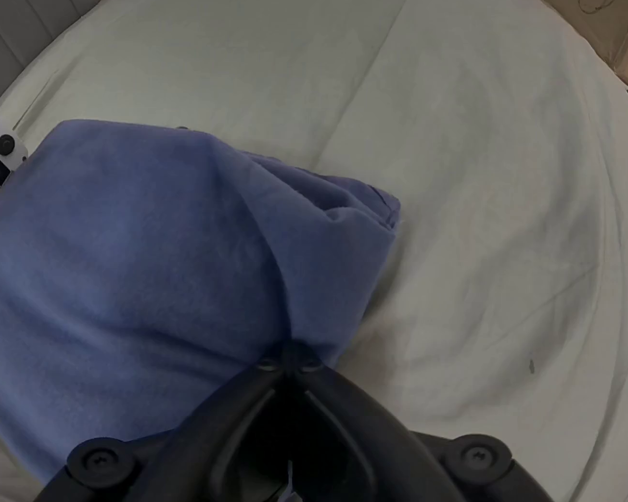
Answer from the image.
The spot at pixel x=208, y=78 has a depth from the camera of 165 millimetres.
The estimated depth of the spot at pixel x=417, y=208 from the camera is 128 millimetres.
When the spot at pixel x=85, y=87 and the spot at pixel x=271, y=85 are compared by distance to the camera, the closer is the spot at pixel x=271, y=85.
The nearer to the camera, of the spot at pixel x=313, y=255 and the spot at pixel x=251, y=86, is the spot at pixel x=313, y=255.
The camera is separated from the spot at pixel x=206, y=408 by 65 millimetres.
